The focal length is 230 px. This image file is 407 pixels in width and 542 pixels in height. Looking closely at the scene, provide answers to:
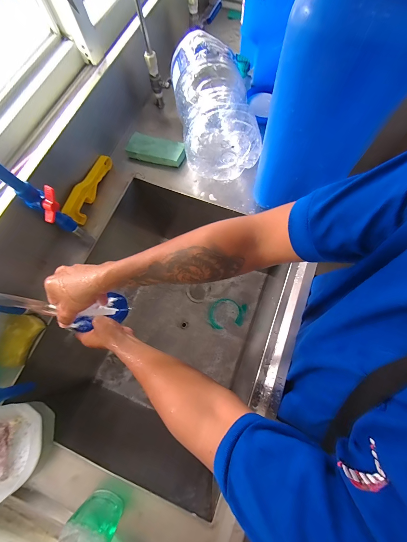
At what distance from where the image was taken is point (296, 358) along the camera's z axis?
40.3 centimetres

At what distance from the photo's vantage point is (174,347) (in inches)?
33.46

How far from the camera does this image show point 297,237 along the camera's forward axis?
245mm

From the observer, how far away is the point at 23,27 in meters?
0.536

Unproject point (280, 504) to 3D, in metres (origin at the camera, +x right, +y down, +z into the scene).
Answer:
(0.062, 0.185, 0.179)

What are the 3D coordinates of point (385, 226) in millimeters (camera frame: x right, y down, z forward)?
(159, -39, 192)

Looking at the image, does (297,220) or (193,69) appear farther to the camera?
(193,69)

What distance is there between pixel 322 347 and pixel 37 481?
0.561 m

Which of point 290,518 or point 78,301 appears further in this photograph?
point 78,301

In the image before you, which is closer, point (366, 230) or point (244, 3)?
point (366, 230)

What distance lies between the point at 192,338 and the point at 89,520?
524 millimetres

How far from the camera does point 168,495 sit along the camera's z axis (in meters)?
0.426

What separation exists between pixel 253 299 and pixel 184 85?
68.3cm

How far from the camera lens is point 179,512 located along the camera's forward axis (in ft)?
1.329

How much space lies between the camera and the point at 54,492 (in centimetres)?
42.9

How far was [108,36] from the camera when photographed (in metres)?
0.541

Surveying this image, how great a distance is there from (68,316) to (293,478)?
34.0 cm

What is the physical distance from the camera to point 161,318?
0.877 m

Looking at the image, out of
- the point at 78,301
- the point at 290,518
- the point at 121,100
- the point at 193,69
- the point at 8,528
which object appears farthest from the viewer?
the point at 121,100

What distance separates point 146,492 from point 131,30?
95.7 centimetres

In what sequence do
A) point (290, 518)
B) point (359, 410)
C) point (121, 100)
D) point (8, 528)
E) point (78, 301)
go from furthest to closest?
point (121, 100)
point (8, 528)
point (78, 301)
point (359, 410)
point (290, 518)

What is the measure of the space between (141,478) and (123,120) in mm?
930

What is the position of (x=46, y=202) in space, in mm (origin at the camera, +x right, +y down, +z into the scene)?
(-286, -126, 431)
